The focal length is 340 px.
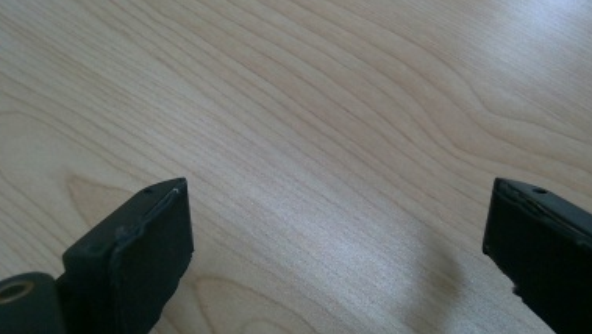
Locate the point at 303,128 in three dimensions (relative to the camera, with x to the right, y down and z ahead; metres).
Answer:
(0.003, -0.015, 0.130)

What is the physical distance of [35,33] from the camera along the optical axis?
14.8 cm

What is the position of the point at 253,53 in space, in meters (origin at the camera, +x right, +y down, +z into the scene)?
(-0.018, -0.048, 0.147)

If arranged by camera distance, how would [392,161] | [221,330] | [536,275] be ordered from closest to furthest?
[536,275], [221,330], [392,161]

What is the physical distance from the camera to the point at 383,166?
124 millimetres

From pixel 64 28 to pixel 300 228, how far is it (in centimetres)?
13.4

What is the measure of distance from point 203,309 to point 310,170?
0.186 feet

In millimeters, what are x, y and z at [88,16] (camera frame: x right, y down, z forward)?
(-92, -67, 153)

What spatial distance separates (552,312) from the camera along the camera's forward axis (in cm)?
6.8

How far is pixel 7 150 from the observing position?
0.122 metres

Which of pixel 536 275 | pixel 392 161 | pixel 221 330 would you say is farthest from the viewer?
pixel 392 161

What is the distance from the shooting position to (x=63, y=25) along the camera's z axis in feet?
0.493

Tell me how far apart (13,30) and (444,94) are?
18.4 centimetres

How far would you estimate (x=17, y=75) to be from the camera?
0.137 m

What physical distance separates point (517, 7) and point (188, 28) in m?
0.161

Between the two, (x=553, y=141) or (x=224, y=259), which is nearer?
(x=224, y=259)

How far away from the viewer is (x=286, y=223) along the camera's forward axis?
113 mm

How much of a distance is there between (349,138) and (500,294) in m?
0.073

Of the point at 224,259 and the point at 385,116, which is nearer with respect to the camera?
the point at 224,259

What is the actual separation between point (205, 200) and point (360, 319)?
63mm

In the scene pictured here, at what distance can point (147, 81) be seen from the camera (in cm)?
13.8

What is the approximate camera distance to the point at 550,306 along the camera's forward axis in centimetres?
6.8
